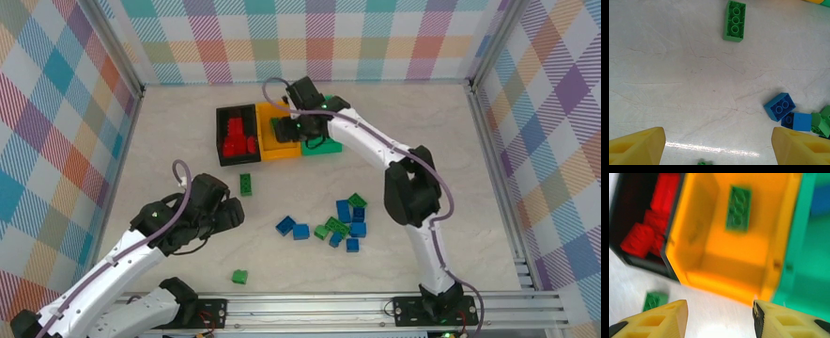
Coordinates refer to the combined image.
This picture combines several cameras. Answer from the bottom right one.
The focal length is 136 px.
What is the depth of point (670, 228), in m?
0.158
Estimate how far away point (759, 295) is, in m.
0.150
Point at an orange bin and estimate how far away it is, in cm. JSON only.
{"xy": [712, 276], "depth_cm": 18.9}
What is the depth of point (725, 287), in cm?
16.7
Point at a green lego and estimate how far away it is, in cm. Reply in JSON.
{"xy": [738, 207], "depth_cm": 19.3}
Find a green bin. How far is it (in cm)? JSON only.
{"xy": [812, 262], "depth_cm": 17.7}
